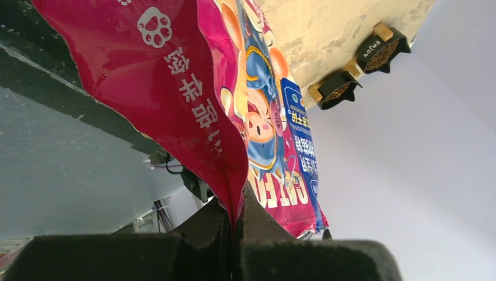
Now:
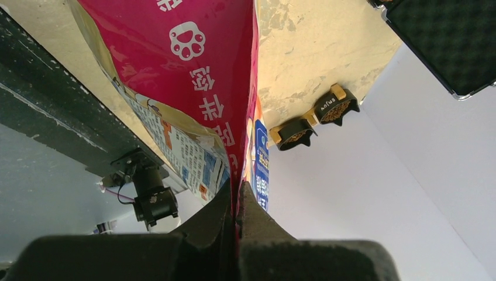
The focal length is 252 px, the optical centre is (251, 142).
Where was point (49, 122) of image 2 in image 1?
[88, 100]
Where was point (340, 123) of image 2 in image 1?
[387, 70]
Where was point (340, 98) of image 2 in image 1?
[385, 38]
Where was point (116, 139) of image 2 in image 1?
hidden
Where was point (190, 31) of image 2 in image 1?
moved
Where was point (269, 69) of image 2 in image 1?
[300, 14]
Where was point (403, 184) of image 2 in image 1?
[471, 131]
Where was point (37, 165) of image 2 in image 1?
[89, 147]
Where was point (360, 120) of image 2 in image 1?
[412, 64]
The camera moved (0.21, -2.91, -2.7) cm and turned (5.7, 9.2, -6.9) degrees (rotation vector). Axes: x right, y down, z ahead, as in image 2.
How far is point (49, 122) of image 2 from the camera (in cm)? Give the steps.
Match in image 1: (88, 100)
Lens distortion: small
Without the rotation = (88, 100) rotated by (-5.7, -9.2, 6.9) degrees = (33, 98)
Disparity in y = 98 - 122 = -24 px
Pixels from centre = 98 - 142 = -44 px
Depth = (focal length * move down - pixels from centre * move ahead) / disparity = (252 * (-2.91) - (-44) * (-2.7)) / (-24) = (-733.32 - 118.8) / (-24) = -852.12 / (-24) = 35.5 cm
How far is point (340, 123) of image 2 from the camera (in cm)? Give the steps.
Match in image 1: (387, 70)
Lens distortion: small
Without the rotation = (387, 70) rotated by (-5.7, -9.2, 6.9) degrees = (342, 113)
Disparity in y = 113 - 123 = -10 px
Pixels from centre = 113 - 142 = -29 px
Depth = (focal length * move down - pixels from centre * move ahead) / disparity = (252 * (-2.91) - (-29) * (-2.7)) / (-10) = (-733.32 - 78.3) / (-10) = -811.62 / (-10) = 81.2 cm
